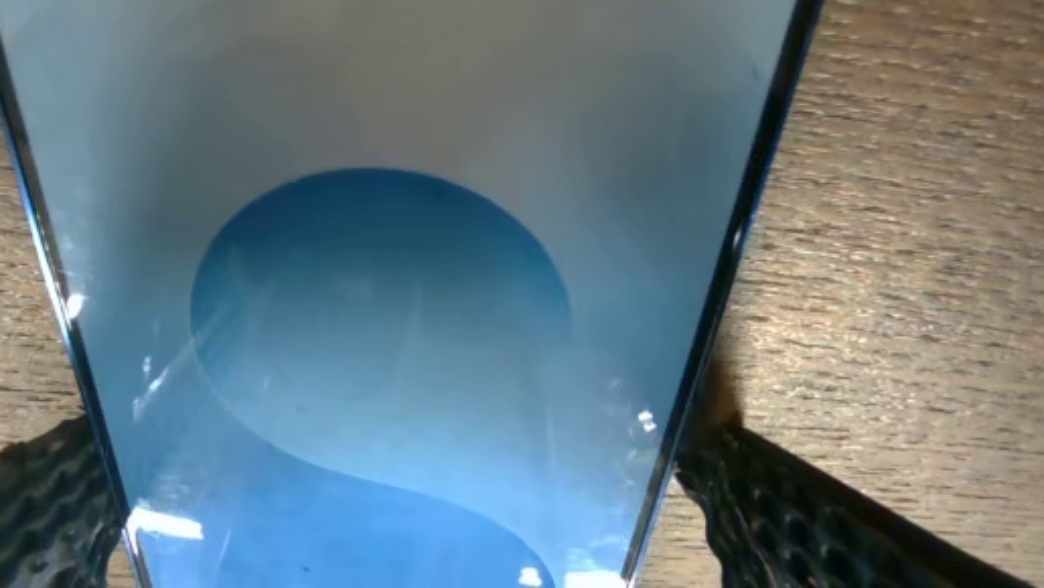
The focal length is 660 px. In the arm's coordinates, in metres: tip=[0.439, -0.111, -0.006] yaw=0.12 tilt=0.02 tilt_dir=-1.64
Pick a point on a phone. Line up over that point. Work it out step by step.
Phone: at (396, 84)
Where the gripper would land: (421, 458)
Offset right in the image ≈ -0.002 m
Offset up in the image ≈ 0.056 m
Image right, in the arm's axes = (cos(yaw), sin(yaw)) = (cos(0.12), sin(0.12)) = (0.993, 0.120)
Image up, in the arm's axes = (-sin(yaw), cos(yaw)) = (-0.120, 0.993)
Move = offset right × image right + offset up × image up = -0.002 × (0.993, 0.120) + 0.056 × (-0.120, 0.993) = (-0.009, 0.055) m
Target = tip + move = (0.439, -0.111) + (-0.009, 0.055) = (0.430, -0.056) m
Distance to move = √((-0.009)² + 0.055²) = 0.056 m
Lined up before the move (within 0.02 m)? 0.056 ≥ 0.02, so no
